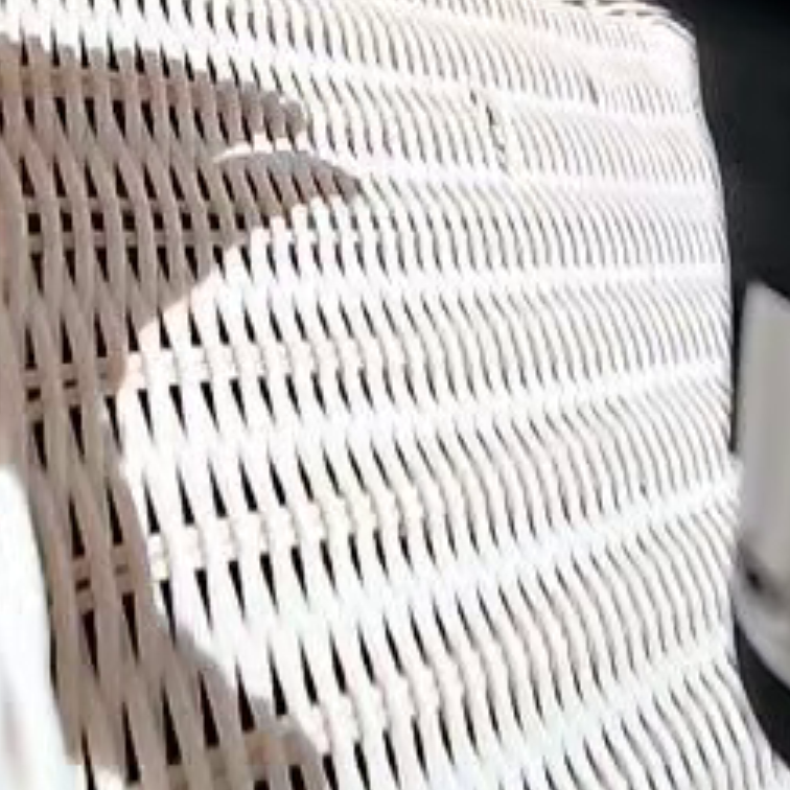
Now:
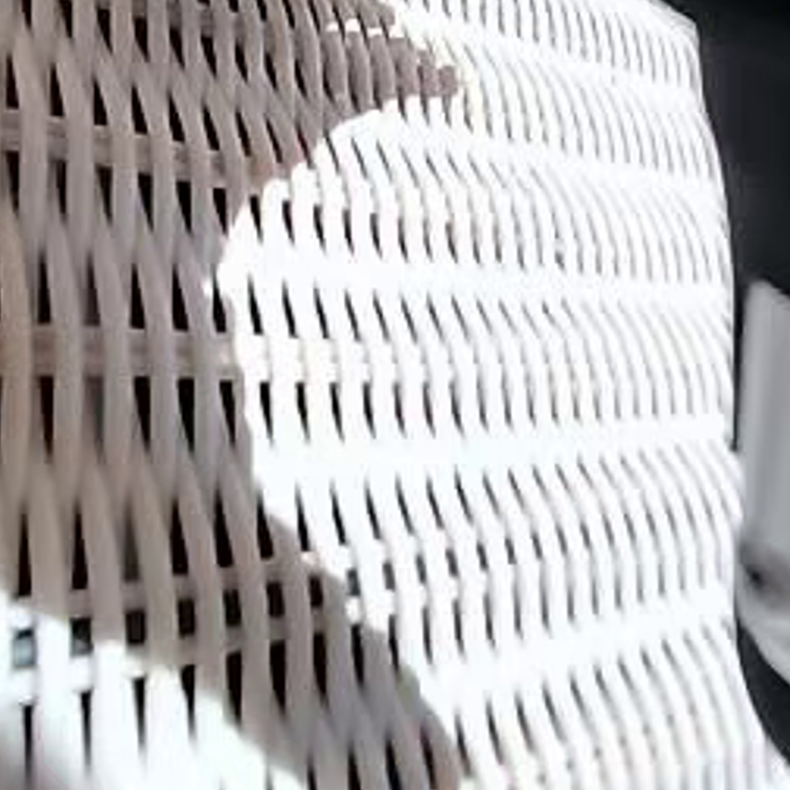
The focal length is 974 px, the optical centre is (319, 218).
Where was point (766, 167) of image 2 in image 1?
on the gripper
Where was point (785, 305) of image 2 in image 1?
on the gripper
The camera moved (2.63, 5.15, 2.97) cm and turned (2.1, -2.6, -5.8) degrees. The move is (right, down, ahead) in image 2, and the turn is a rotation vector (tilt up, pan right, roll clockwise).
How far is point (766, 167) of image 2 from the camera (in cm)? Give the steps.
In image 1: it moves with the camera, so can't triangulate
Depth by eye: about 6.3 cm
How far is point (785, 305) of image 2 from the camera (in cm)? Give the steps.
In image 1: it moves with the camera, so can't triangulate
Depth by eye: about 6.7 cm
